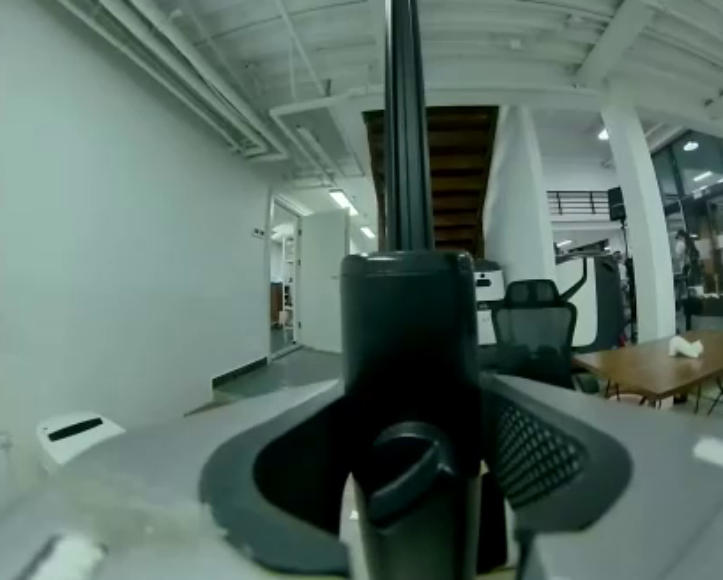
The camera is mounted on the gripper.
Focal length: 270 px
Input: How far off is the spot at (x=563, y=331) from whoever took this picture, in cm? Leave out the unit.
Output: 125
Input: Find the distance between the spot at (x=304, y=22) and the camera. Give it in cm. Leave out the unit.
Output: 121
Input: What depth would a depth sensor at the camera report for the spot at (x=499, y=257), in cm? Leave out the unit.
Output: 242
